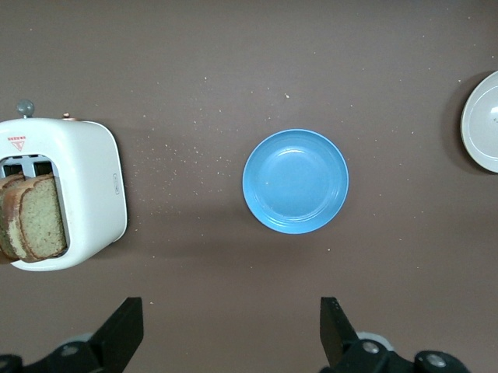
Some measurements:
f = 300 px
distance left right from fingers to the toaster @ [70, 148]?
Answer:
245 millimetres to the left.
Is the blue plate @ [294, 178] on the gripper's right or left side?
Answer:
Right.
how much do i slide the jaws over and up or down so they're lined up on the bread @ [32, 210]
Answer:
267 millimetres to the left, then 18 millimetres up.
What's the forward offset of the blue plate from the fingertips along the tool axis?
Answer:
419 millimetres.
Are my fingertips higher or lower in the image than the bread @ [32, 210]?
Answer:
Lower.
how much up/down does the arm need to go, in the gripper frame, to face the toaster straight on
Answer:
98 millimetres up.
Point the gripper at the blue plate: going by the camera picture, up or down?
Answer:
Up.
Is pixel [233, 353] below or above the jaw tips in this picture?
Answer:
Below.
